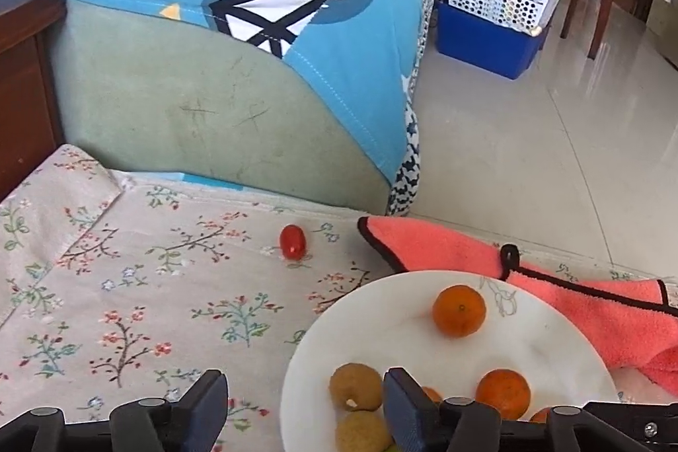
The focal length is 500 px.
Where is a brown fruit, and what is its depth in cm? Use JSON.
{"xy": [356, 388], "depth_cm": 25.0}
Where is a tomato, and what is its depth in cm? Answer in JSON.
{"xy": [293, 238], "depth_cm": 37.2}
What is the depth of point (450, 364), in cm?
28.8
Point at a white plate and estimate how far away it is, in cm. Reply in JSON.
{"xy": [381, 325], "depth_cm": 30.2}
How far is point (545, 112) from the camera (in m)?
1.39
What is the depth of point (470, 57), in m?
1.59
